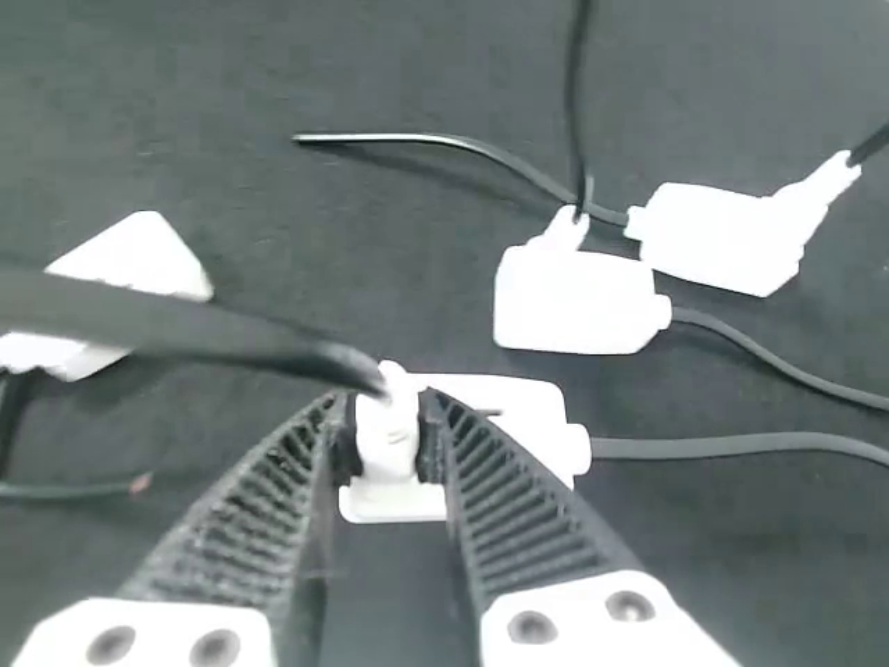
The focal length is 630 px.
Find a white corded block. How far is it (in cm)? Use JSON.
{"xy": [736, 242], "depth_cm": 21.2}
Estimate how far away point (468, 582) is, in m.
0.086
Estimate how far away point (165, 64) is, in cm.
24.6
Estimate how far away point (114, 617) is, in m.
0.074
